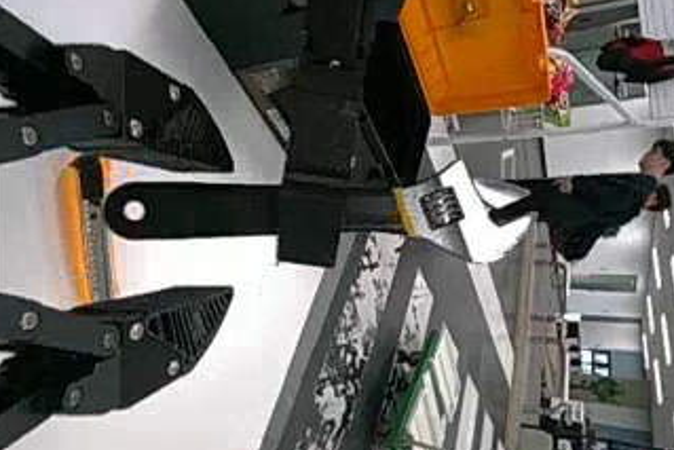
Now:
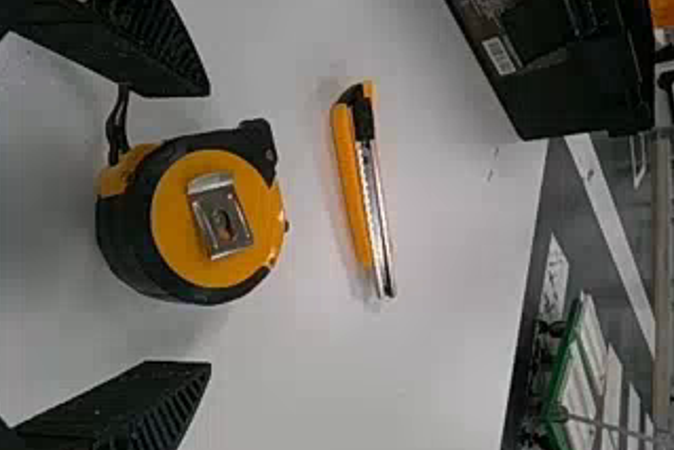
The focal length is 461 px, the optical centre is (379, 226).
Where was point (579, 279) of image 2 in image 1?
[442, 312]
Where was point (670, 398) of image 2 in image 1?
[521, 425]
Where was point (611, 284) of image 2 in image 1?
[474, 317]
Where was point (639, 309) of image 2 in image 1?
[499, 342]
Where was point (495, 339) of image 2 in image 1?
[255, 370]
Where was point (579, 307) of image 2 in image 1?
[436, 338]
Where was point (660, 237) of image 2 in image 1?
[523, 277]
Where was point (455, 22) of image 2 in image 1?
[240, 90]
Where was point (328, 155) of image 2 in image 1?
[54, 206]
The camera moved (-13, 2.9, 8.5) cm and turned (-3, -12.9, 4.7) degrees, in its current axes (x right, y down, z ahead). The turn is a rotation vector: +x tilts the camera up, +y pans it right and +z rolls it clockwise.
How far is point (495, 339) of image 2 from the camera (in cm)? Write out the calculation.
Same point in image 1: (255, 370)
Lens distortion: small
Without the rotation = (255, 370) rotated by (3, 12.9, -4.7) degrees = (373, 345)
Parallax in x = 373 − 495 = -122 px
Pixels from centre = 373 − 379 = -6 px
Depth = (focal length × move right − pixels from centre × move ahead) / parallax = (461 × (-13) − (-6) × 8.5) / (-122) = (-5993 − (-51)) / (-122) = -5942 / (-122) = 48.7 cm
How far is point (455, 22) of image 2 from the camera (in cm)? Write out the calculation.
Same point in image 1: (240, 90)
Lens distortion: small
Without the rotation = (240, 90) rotated by (3, 12.9, -4.7) degrees = (335, 77)
Parallax in x = 335 − 455 = -120 px
Pixels from centre = 335 − 379 = -44 px
Depth = (focal length × move right − pixels from centre × move ahead) / parallax = (461 × (-13) − (-44) × 8.5) / (-120) = (-5993 − (-374)) / (-120) = -5619 / (-120) = 46.8 cm
